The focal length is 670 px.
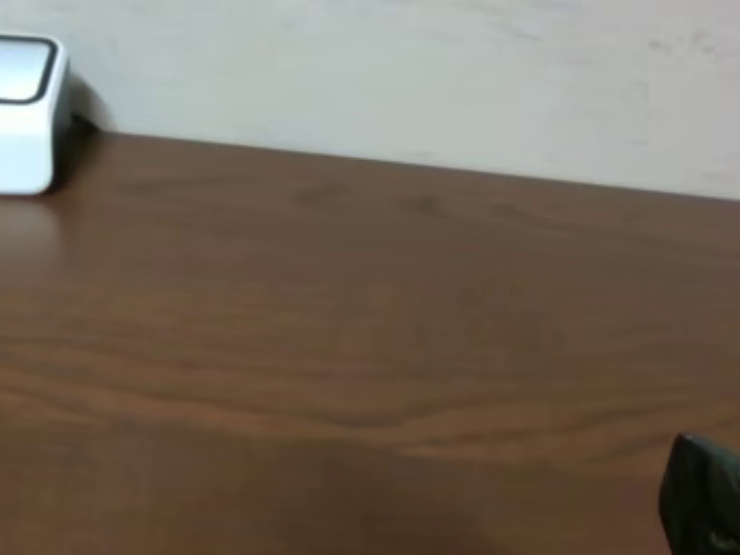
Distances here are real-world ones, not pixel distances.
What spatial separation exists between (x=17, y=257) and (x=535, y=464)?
1.064 feet

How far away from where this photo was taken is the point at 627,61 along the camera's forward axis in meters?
0.573

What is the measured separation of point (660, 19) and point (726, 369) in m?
0.296

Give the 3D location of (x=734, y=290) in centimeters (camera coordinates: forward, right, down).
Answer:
(50.7, 26.1, 0.9)

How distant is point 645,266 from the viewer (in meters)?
0.516

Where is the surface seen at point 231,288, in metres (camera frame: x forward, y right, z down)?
(0.411, -0.087, 0.007)

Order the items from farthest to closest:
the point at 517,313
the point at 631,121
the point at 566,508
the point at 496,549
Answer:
1. the point at 631,121
2. the point at 517,313
3. the point at 566,508
4. the point at 496,549

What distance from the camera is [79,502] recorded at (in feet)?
0.887

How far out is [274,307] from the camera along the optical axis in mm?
402

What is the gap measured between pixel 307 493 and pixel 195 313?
13.9cm

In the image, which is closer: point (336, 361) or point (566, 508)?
point (566, 508)

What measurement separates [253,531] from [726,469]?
0.225 metres

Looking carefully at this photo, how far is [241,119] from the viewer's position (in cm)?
58.4

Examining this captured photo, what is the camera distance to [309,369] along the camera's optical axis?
362 millimetres

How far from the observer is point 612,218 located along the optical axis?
0.578m

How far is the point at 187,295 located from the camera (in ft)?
1.307

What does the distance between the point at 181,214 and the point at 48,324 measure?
14.7 cm

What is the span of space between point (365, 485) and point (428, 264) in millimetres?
201

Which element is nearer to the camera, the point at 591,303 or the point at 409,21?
the point at 591,303

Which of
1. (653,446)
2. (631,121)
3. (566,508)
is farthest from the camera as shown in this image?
(631,121)

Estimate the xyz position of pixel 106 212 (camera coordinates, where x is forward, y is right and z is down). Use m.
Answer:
(0.466, -0.189, -0.047)

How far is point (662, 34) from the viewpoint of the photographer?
562 mm

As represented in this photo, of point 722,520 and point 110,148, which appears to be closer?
point 722,520
